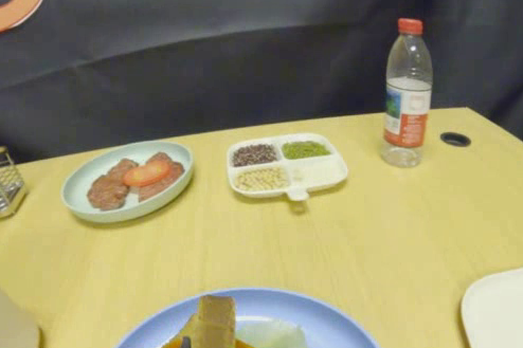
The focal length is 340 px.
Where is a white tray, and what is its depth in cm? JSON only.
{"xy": [312, 174], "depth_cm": 43.8}
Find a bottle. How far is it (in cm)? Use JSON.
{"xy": [411, 62], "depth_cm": 35.3}
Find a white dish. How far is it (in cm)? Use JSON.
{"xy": [77, 184], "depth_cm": 50.0}
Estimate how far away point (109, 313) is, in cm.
29.3
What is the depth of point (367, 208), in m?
0.378
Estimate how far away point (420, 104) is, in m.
0.376
